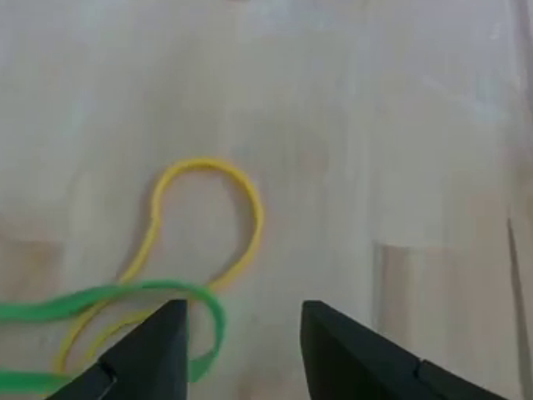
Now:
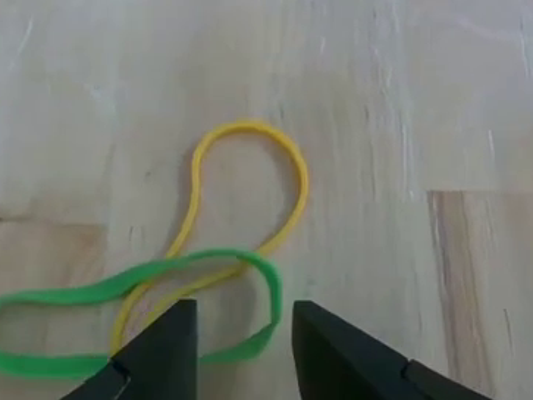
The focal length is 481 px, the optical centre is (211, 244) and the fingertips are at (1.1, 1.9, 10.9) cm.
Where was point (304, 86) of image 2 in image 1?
[270, 129]
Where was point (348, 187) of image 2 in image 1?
[300, 232]
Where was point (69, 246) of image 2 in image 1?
[24, 262]
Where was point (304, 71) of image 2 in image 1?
[272, 114]
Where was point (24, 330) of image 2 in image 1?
out of view
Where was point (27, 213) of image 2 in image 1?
out of view
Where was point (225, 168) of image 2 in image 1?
[184, 202]
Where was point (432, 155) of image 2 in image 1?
[382, 209]
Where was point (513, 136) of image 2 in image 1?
[458, 198]
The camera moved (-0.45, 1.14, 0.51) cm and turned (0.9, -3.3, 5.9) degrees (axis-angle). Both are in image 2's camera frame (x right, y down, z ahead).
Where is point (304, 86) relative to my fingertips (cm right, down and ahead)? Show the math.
Match in image 1: (270, 129)
Lens distortion: small
With the camera's turn undone = (270, 129) rotated by (-0.9, 3.3, -5.9) degrees = (286, 129)
Parallax in y = 129 - 86 = 43 px
Pixels from centre = 129 - 244 = -115 px
Depth = (focal length * move down - pixels from centre * move ahead) / parallax = (481 * 1.14 - (-115) * 0.51) / 43 = (548.34 - (-58.65)) / 43 = 606.99 / 43 = 14.1 cm
Right of the camera = (x - centre x) * depth / focal length = (304 - 211) * 14.1 / 481 = 2.7 cm
Down from the camera = (y - centre y) * depth / focal length = (86 - 244) * 14.1 / 481 = -4.6 cm
From the fingertips = (right, down, depth) - fingertips = (2.7, -4.6, 14.1) - (1.1, 1.9, 10.9) = (1.6, -6.5, 3.2) cm
If I closed now, would that point be between the fingertips? no
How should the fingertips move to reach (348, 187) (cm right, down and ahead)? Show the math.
Match in image 1: (300, 232)
Lens distortion: small
With the camera's turn undone = (300, 232) rotated by (-0.9, 3.3, -5.9) degrees = (328, 229)
Parallax in y = 229 - 187 = 42 px
Pixels from centre = 229 - 244 = -15 px
Depth = (focal length * move down - pixels from centre * move ahead) / parallax = (481 * 1.14 - (-15) * 0.51) / 42 = (548.34 - (-7.65)) / 42 = 555.99 / 42 = 13.2 cm
Right of the camera = (x - centre x) * depth / focal length = (348 - 211) * 13.2 / 481 = 3.8 cm
Down from the camera = (y - centre y) * depth / focal length = (187 - 244) * 13.2 / 481 = -1.6 cm
From the fingertips = (right, down, depth) - fingertips = (3.8, -1.6, 13.2) - (1.1, 1.9, 10.9) = (2.7, -3.5, 2.3) cm
If I closed now, would that point be between the fingertips? no
